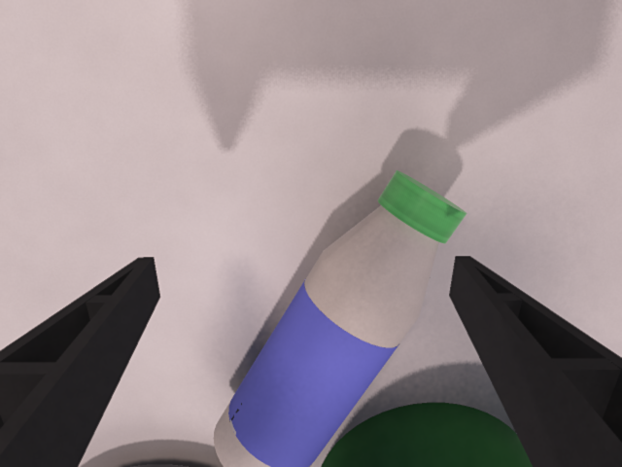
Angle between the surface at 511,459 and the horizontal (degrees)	88
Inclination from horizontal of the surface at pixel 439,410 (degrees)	87
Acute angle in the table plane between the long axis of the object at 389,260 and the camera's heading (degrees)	32
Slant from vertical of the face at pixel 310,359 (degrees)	63
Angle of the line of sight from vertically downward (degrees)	19
